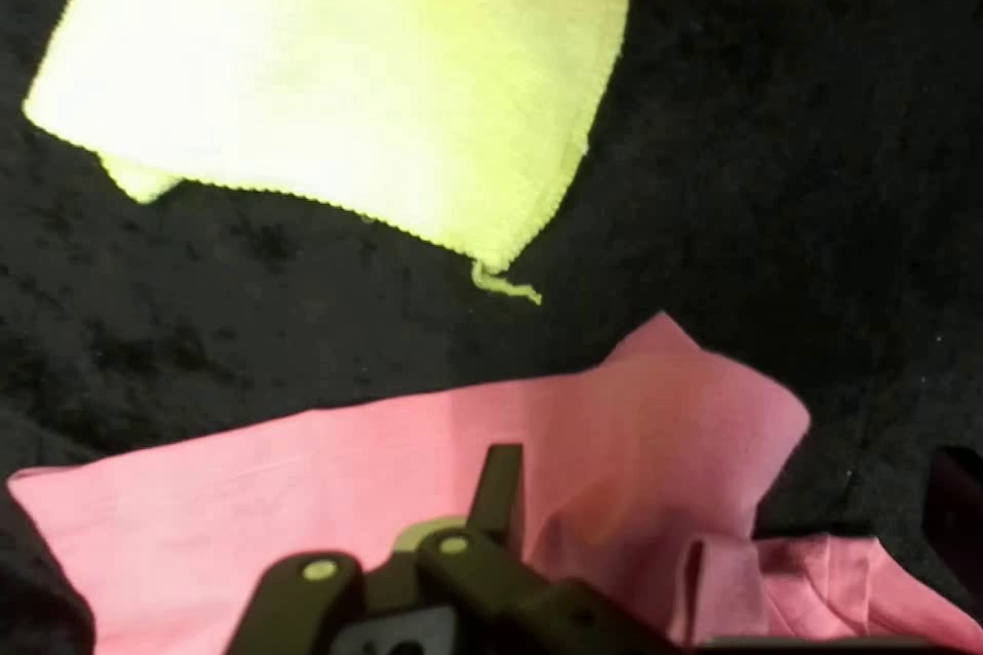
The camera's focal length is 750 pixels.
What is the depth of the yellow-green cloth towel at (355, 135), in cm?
17.5
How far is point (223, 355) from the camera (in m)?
0.21
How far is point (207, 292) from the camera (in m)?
0.21
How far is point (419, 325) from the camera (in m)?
0.21
